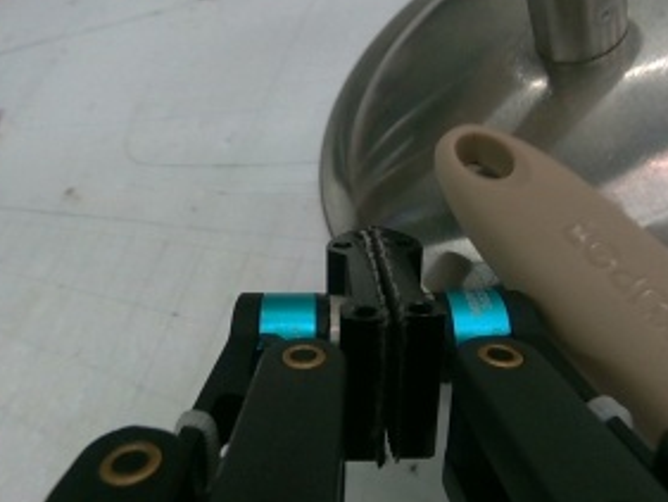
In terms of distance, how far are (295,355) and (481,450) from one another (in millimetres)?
26

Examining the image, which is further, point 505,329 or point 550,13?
point 550,13

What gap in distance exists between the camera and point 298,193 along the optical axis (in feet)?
0.526

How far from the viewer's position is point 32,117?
0.289m

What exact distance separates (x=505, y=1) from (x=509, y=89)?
0.035 m

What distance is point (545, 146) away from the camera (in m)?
0.122

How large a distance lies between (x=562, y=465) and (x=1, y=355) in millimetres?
207

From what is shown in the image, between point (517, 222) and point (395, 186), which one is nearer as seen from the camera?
point (517, 222)

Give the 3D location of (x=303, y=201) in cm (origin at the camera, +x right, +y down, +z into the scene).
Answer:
(-1.0, -1.5, 15.8)

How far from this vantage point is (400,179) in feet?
0.450

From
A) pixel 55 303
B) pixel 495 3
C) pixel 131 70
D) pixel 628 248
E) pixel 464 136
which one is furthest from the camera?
pixel 131 70

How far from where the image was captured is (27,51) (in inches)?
13.68

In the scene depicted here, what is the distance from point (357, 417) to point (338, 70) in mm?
136

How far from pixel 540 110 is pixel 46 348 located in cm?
17.7

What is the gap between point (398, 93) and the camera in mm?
154

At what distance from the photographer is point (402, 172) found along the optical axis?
0.139m

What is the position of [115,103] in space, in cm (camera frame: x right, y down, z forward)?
(-10.7, -7.2, 24.8)

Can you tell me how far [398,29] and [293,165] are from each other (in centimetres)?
5.7

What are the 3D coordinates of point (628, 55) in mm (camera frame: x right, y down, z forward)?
(64, -43, 114)

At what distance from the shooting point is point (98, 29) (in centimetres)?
30.6

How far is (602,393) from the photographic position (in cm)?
7.7

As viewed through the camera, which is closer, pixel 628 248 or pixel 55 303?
pixel 628 248

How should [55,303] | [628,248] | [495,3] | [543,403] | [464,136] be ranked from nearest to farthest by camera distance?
[543,403], [628,248], [464,136], [495,3], [55,303]
